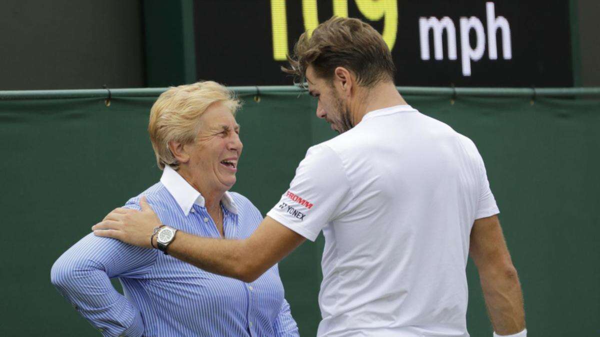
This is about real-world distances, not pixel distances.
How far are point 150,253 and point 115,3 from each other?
13.8ft

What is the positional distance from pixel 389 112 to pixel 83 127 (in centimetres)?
326

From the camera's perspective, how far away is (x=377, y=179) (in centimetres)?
455

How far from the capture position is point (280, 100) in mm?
8594

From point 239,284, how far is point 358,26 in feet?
3.57

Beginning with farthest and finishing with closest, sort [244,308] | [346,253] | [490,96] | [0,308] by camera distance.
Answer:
[490,96] > [0,308] > [244,308] > [346,253]

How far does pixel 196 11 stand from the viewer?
884 cm

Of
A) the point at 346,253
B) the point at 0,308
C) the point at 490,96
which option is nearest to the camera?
the point at 346,253

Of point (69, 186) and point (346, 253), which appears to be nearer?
point (346, 253)

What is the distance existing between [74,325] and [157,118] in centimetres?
202

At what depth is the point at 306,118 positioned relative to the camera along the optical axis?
341 inches

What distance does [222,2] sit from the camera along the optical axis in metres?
9.02

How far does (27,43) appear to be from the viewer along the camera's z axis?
873 cm

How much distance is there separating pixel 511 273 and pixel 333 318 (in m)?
0.71

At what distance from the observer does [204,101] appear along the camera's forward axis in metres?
5.95

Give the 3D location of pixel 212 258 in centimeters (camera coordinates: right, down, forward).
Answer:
(-22, 22, 473)

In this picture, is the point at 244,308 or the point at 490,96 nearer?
the point at 244,308

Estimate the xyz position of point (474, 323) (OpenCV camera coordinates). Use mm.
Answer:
(849, 758, 9266)

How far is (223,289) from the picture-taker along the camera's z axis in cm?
557

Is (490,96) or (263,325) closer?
(263,325)

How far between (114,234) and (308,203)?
847 mm

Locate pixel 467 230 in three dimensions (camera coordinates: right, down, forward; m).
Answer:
(0.44, 0.16, 4.98)

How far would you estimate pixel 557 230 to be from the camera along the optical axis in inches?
384
